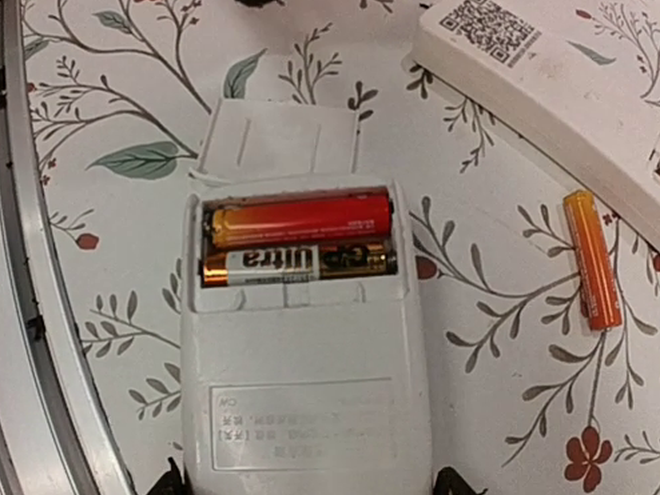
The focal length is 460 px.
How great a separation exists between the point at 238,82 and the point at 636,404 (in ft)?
0.561

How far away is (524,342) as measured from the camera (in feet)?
0.400

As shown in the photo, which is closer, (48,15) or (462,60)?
(462,60)

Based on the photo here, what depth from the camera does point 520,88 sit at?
12.7 centimetres

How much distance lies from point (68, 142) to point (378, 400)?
0.140m

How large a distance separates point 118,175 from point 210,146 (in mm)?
34

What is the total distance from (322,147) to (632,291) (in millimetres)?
112

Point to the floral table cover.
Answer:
[477, 384]

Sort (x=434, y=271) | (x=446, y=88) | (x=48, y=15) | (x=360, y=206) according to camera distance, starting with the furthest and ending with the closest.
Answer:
(x=48, y=15) > (x=446, y=88) > (x=434, y=271) > (x=360, y=206)

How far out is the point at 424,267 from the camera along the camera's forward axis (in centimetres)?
12.9

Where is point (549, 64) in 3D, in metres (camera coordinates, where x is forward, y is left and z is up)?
(0.129, -0.072, 0.060)

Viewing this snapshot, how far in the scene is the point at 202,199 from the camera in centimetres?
11.0

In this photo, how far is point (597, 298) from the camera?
118mm

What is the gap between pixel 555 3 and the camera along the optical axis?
16.9 centimetres

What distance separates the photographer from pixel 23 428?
113 mm

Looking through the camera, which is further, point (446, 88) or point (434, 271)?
point (446, 88)

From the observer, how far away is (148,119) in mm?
148

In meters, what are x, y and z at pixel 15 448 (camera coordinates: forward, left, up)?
(0.110, 0.099, -0.064)
